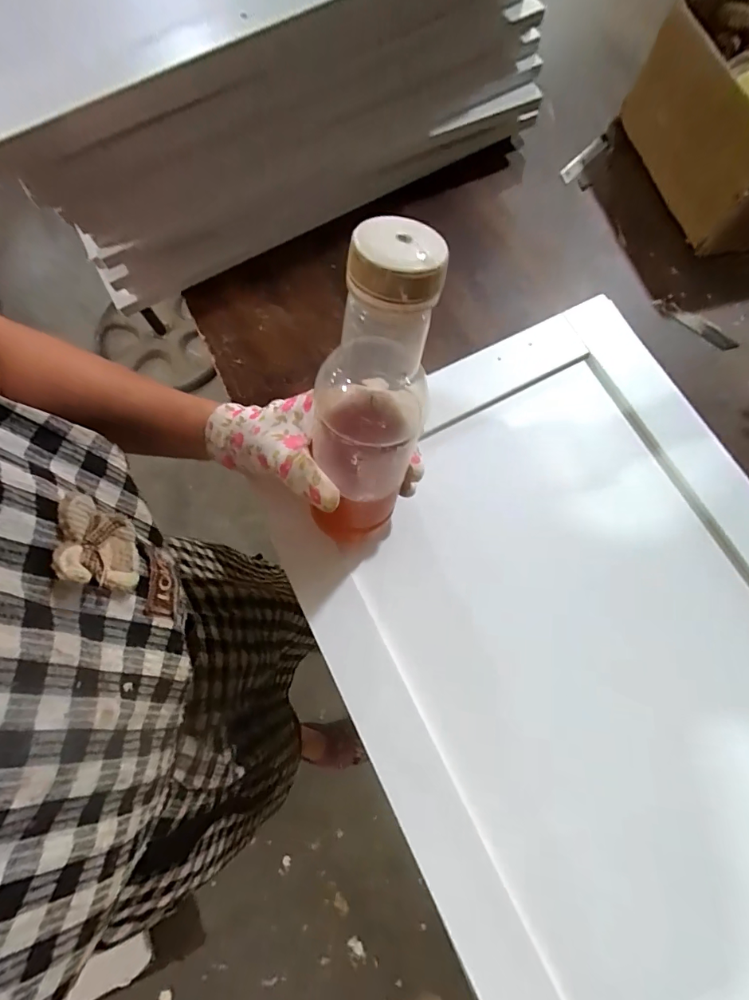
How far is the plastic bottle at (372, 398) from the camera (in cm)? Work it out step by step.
Edge pixels: (396, 215), (345, 543)
Real span ~ 18.6 cm
Span in pixels = sqrt((396 - 345)**2 + (543 - 215)**2) = 332 px
Focal length ~ 440 px
Distance from the camera = focal length * real span / span in pixels = 440 * 18.6 / 332 = 24.7 cm
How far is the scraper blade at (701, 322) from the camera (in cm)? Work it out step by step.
Edge pixels: (655, 300), (736, 348)
Real span ~ 10.8 cm
Span in pixels = sqrt((736 - 655)**2 + (348 - 300)**2) = 94 px
Distance from the camera = focal length * real span / span in pixels = 440 * 10.8 / 94 = 50.6 cm
